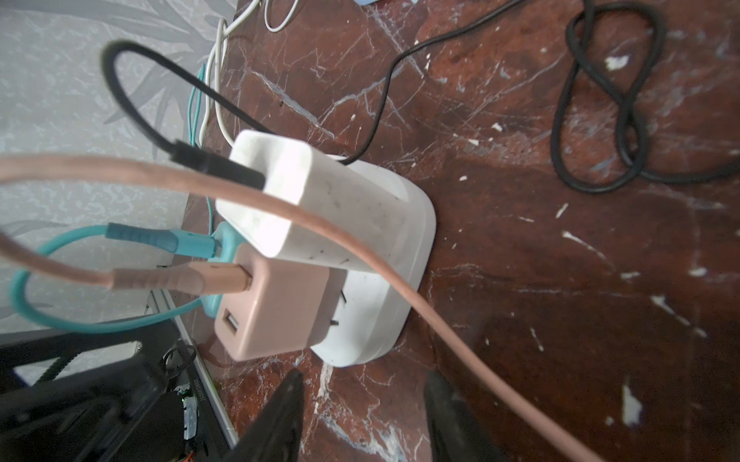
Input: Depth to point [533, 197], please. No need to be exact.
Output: 11 cm
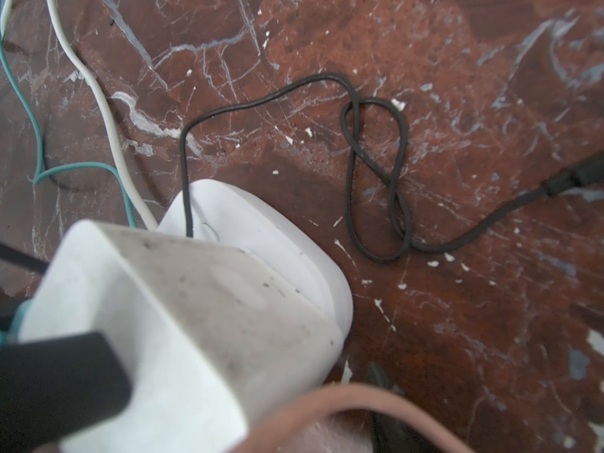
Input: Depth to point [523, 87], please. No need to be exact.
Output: 10 cm
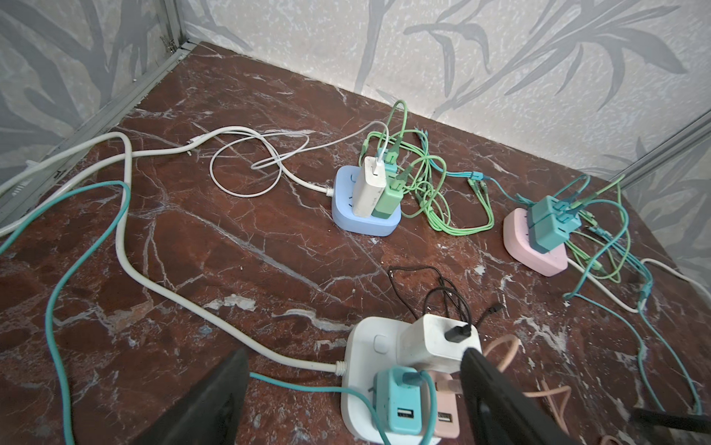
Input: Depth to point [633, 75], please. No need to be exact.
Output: 55 cm
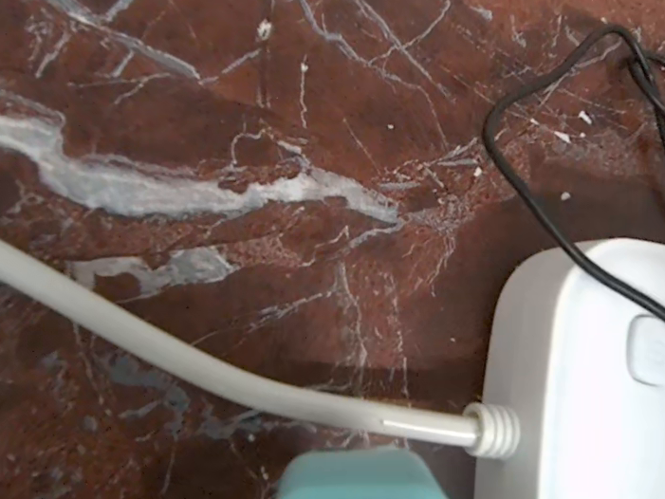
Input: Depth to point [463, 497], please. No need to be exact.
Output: 17 cm
